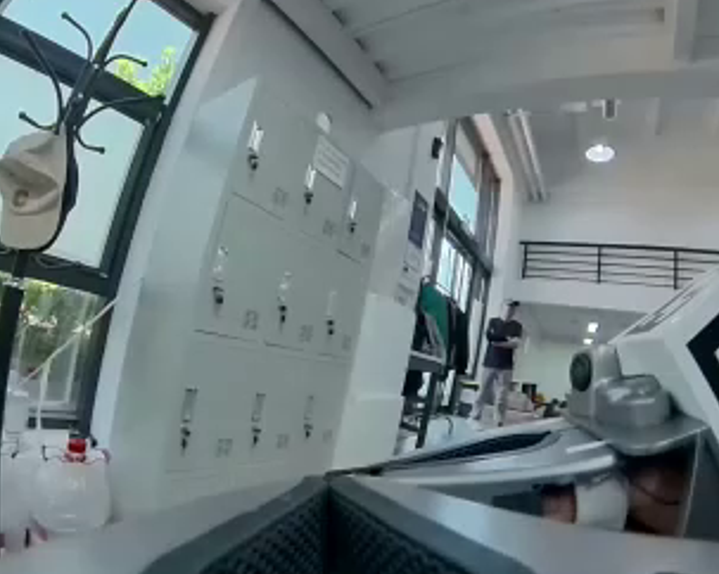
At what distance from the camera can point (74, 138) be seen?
0.655 metres

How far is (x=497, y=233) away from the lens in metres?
6.667

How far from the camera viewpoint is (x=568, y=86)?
5.722 feet

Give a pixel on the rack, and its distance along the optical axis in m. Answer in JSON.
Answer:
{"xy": [8, 340], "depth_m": 0.551}

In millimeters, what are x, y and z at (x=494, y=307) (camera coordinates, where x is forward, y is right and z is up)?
(6377, 2463, -353)

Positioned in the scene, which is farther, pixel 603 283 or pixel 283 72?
pixel 603 283

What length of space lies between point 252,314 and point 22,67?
4.530 ft

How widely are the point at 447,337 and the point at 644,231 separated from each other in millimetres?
5599

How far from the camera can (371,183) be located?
1697mm

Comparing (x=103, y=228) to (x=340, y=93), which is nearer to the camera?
(x=103, y=228)

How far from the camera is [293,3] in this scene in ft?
5.476

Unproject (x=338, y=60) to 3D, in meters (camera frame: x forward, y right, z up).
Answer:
(2.039, -0.109, 1.416)

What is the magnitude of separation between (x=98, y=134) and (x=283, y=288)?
108.3 cm

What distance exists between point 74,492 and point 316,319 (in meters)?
1.050

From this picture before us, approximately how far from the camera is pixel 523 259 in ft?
24.084

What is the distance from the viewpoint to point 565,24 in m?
1.634

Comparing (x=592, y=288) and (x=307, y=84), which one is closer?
(x=307, y=84)

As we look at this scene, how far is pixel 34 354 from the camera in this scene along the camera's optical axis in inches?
44.46
